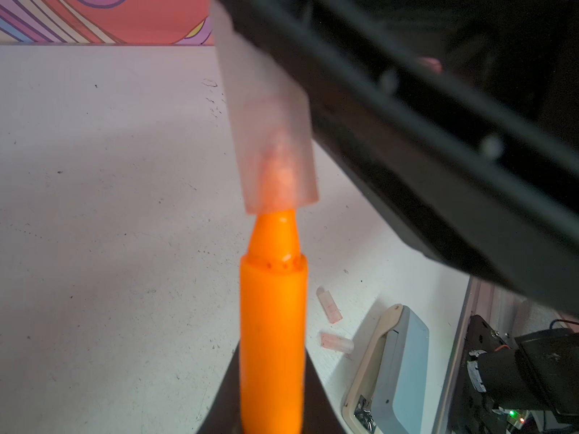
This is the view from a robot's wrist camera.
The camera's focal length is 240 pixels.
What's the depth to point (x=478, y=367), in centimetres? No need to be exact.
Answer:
From the viewpoint of this photo, point (x=478, y=367) is 36 centimetres away.
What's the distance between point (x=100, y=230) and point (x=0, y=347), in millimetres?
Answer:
The segment joining point (x=100, y=230) and point (x=0, y=347) has a length of 109 millimetres.
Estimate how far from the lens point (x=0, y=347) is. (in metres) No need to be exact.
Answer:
Measured from the camera, point (x=0, y=347) is 0.17 metres away.
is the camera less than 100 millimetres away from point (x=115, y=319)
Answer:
No.
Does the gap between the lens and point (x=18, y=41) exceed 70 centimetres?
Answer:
No.
